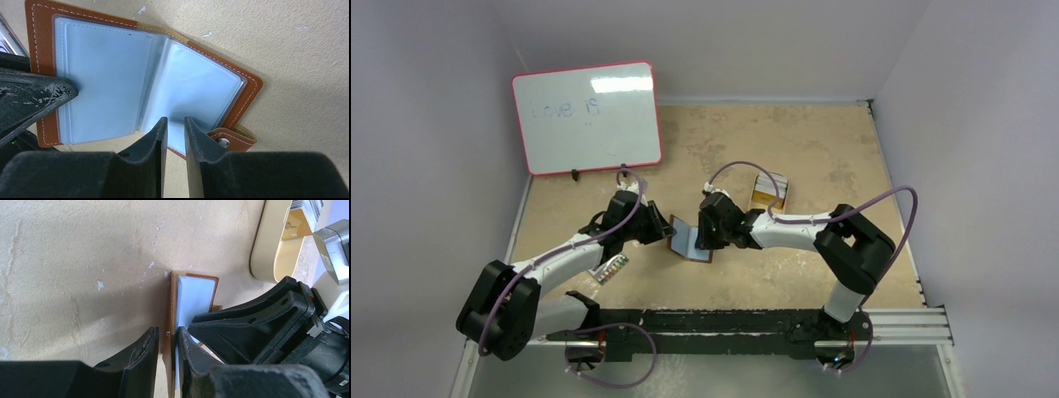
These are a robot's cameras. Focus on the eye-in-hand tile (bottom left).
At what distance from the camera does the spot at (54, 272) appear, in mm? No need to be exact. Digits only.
129

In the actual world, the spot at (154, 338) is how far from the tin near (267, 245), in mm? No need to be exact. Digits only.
245

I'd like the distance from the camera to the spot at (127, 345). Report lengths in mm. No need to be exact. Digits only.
184

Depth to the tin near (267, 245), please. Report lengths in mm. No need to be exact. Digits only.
272

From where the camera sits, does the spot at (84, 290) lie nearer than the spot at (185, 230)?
Yes.

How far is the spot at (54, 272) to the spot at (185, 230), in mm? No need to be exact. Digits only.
135

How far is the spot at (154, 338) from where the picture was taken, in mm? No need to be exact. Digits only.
118

